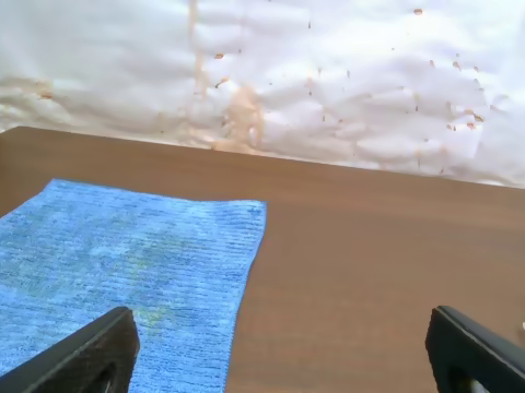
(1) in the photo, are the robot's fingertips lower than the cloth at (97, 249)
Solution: Yes
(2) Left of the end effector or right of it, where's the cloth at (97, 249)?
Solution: Left
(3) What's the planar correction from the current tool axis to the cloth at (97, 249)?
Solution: Left by 7.8 inches, down by 5.5 inches
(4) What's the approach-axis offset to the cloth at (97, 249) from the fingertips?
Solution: 8.7 inches
